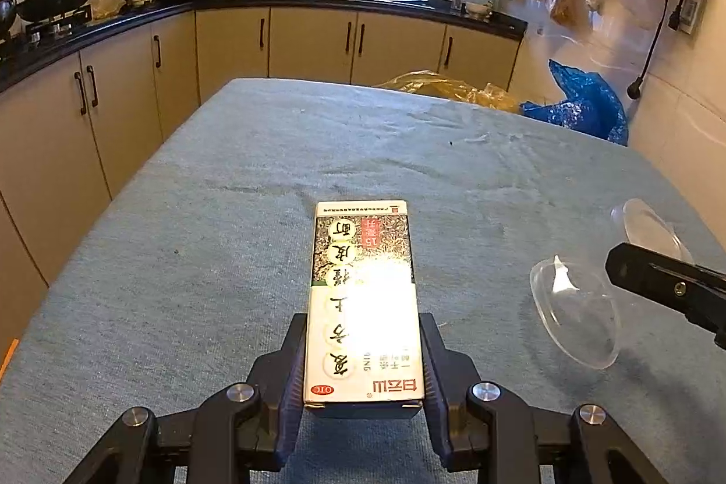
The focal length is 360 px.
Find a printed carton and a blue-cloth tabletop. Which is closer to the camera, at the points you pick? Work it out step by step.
Printed carton: at (363, 304), depth ≈ 11.1 cm
Blue-cloth tabletop: at (226, 240), depth ≈ 21.6 cm
Comparison: 11.1 < 21.6
Closer: printed carton
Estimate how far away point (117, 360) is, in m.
0.14
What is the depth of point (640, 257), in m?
0.11
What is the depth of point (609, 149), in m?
0.47
